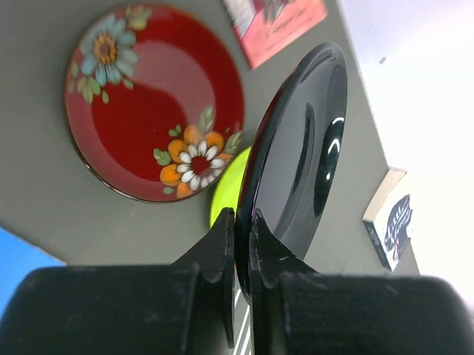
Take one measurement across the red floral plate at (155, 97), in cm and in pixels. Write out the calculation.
Physical span ≈ 15.4 cm
Edges: (66, 103), (243, 103)
Span in pixels = 243 - 66 = 177 px
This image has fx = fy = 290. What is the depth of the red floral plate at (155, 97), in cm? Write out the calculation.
Distance from the camera = focal length · physical span / span in pixels = 290 · 15.4 / 177 = 25.2 cm
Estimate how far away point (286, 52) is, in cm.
33.7
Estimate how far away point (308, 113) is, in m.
0.176
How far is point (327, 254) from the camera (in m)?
0.477
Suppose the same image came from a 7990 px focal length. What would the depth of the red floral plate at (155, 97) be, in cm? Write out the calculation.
Distance from the camera = focal length · physical span / span in pixels = 7990 · 15.4 / 177 = 695.2 cm
